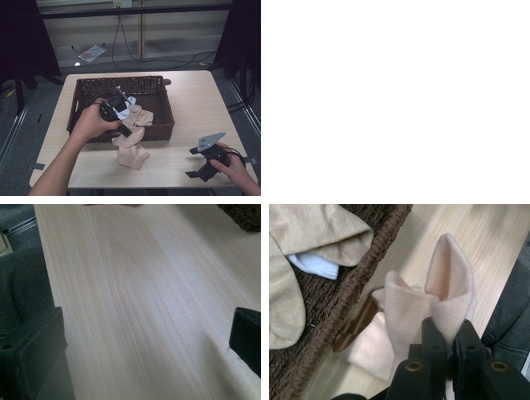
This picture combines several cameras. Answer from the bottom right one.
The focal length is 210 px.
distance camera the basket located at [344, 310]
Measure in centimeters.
About 13.4 centimeters from the camera.
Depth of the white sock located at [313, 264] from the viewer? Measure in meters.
0.213 meters from the camera.
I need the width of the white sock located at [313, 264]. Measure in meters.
Something like 0.022 meters.
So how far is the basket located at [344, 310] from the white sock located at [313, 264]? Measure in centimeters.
Straight line: 11.2 centimeters.
